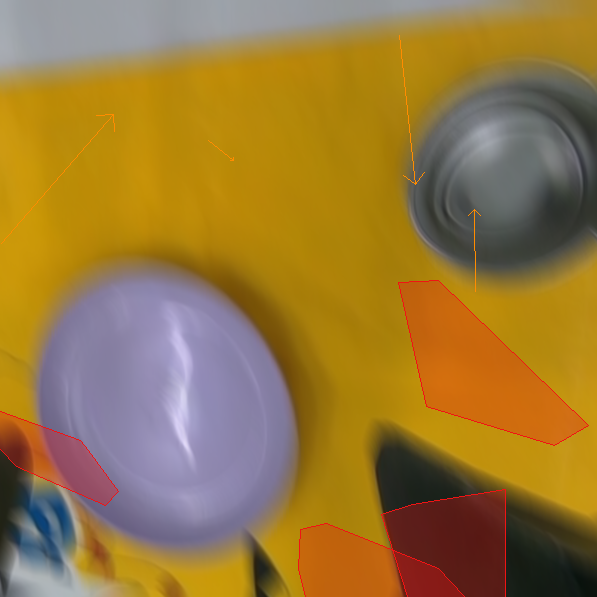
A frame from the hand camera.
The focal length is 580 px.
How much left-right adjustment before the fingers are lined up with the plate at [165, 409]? Left 29 millimeters
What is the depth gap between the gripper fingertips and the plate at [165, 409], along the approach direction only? ~155 millimeters
